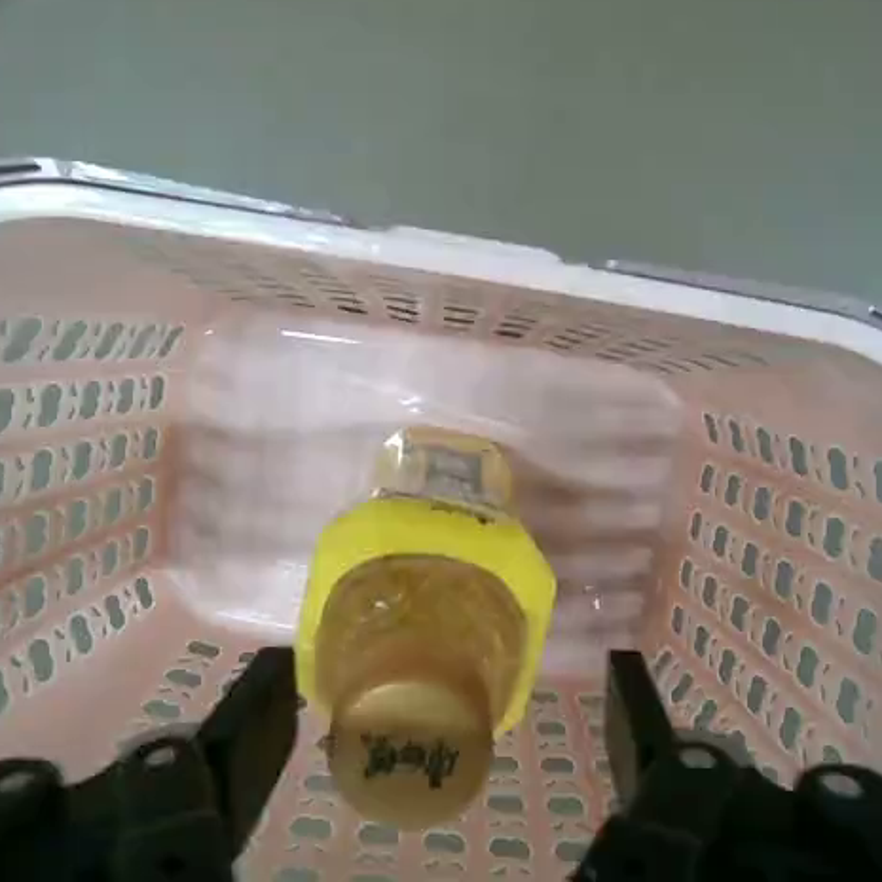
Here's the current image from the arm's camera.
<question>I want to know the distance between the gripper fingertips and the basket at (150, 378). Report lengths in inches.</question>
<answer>Roughly 8.2 inches</answer>
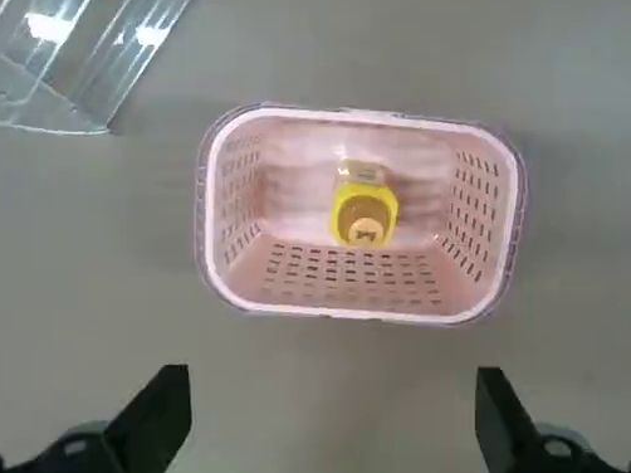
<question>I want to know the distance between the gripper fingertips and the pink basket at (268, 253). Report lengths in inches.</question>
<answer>Roughly 17.0 inches</answer>
